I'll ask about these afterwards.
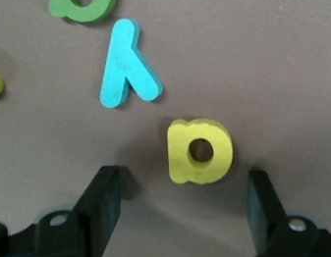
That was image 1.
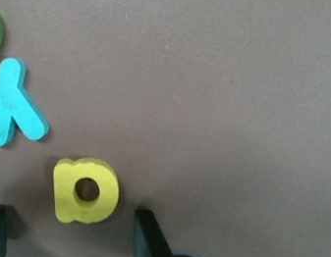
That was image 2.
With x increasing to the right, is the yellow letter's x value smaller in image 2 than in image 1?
Yes.
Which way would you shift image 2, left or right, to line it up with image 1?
Right.
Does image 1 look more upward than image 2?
No.
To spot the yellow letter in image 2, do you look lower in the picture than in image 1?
Yes.
